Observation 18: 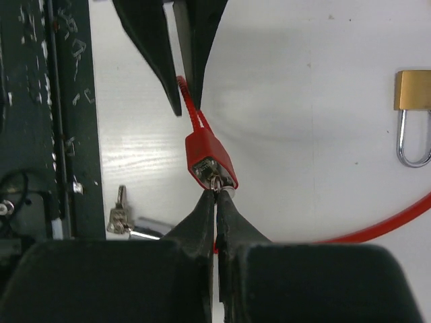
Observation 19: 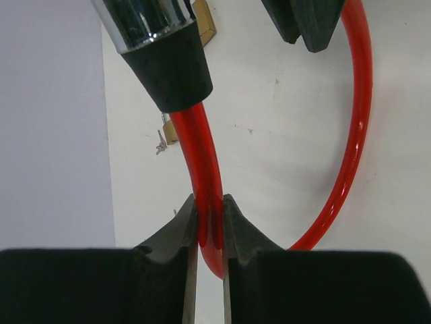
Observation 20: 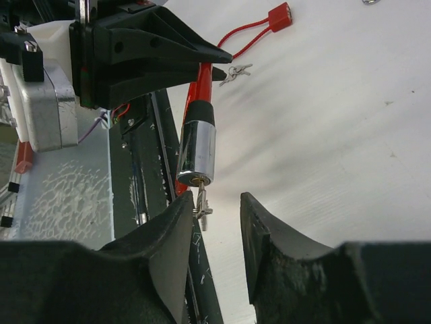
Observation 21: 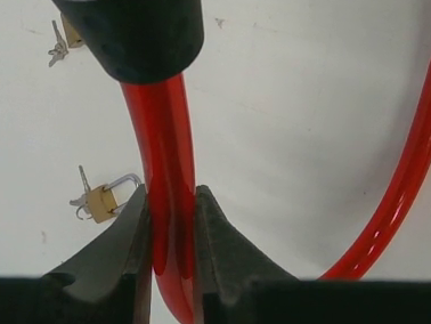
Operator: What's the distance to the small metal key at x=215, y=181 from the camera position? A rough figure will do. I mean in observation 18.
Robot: 15 cm
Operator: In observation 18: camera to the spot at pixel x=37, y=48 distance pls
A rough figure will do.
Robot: 26 cm
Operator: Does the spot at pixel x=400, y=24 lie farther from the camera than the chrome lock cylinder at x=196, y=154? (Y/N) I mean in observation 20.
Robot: Y
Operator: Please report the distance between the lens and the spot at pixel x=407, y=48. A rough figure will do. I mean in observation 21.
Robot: 20 cm
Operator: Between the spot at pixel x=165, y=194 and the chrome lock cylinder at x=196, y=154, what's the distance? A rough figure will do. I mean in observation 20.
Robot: 26 cm
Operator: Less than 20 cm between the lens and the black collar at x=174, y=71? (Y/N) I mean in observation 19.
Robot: Y
